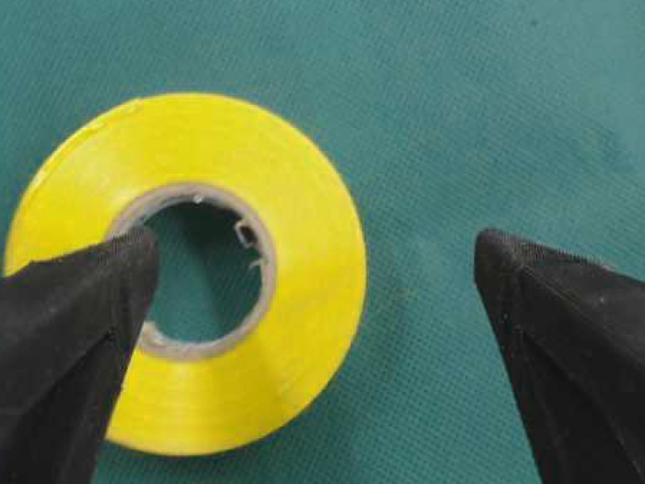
What is the depth value of the spot at 493,385, in meters? -> 0.208
What is the depth value of the spot at 474,377, in meters? -> 0.208
Which is closest to the camera between the spot at 122,152 and the spot at 522,286? -> spot at 522,286
Need depth of the spot at 388,101 from the camera. I need it in meters. -> 0.210
